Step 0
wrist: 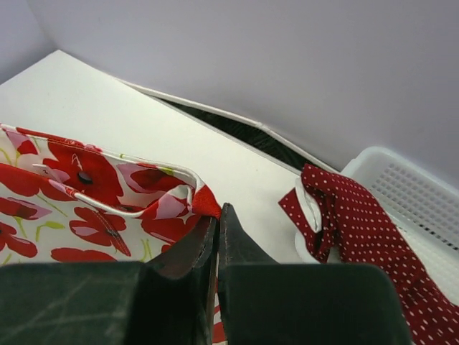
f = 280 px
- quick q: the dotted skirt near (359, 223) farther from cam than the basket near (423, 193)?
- No
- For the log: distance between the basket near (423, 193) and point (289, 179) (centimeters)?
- 23.4 centimeters
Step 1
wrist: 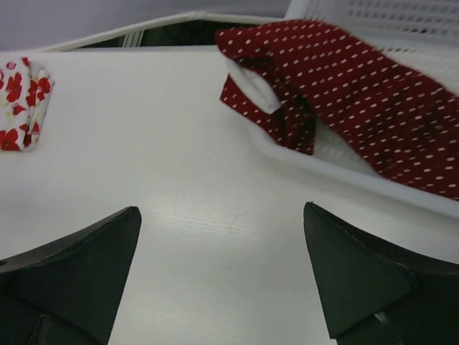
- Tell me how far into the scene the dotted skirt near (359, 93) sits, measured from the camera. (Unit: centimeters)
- 29.6 centimeters
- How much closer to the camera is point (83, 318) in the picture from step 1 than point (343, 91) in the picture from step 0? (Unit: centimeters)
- 36.2 centimeters
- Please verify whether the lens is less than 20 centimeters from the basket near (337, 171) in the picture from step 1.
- No
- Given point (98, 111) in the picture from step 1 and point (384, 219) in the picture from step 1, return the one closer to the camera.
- Point (384, 219) in the picture from step 1
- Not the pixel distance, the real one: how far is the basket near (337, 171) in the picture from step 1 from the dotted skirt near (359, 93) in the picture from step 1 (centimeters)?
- 8.6 centimeters
